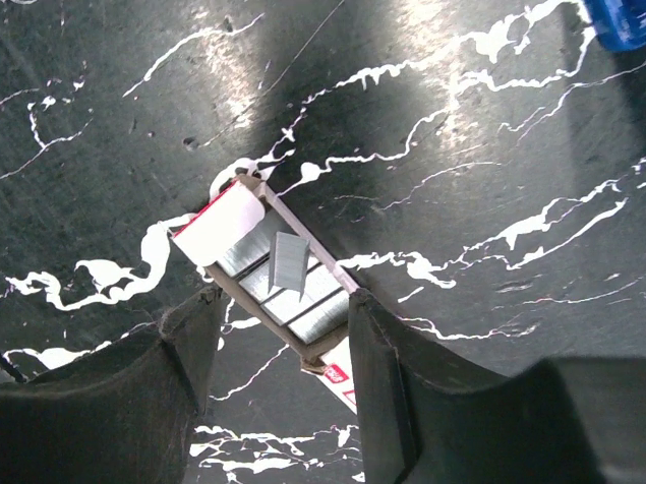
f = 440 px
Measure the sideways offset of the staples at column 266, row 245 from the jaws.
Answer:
Left 0.6 cm.
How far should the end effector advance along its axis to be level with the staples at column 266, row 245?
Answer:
2.2 cm.
